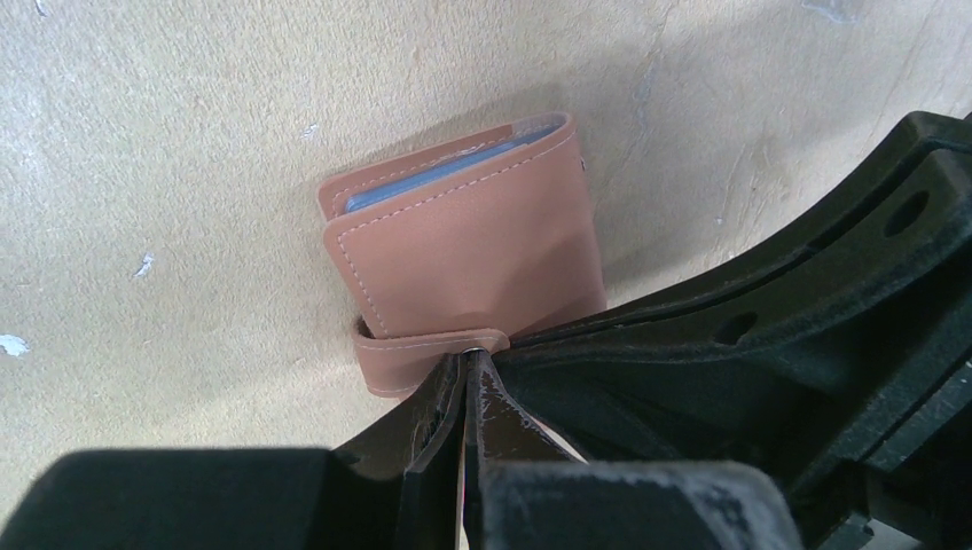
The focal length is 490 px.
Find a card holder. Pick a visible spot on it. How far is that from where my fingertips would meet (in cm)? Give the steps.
Where the fingertips would meet: at (467, 363), depth ≈ 14.8 cm
Card holder: at (467, 257), depth ≈ 13.9 cm
Ahead = object depth − fingertip depth = 13.9 − 14.8 = -0.9 cm
Right of the fingertips ≈ 0.0 cm
Down from the fingertips ≈ -3.1 cm
Total distance = √(ahead² + right² + down²) = √((-0.9)² + 0.0² + (-3.1)²) = 3.2 cm
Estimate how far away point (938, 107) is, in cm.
21.0
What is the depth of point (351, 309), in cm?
15.2
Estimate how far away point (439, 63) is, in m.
0.131
